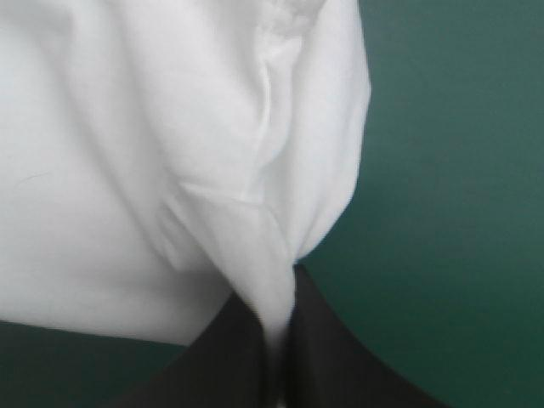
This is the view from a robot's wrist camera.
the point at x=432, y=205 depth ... 17 cm.
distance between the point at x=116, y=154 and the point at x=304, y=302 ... 10 cm.
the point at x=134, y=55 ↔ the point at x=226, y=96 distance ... 3 cm.
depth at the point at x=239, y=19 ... 15 cm.
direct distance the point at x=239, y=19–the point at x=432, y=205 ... 10 cm.
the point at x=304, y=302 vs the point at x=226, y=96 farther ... The point at x=226, y=96.
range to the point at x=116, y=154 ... 16 cm.
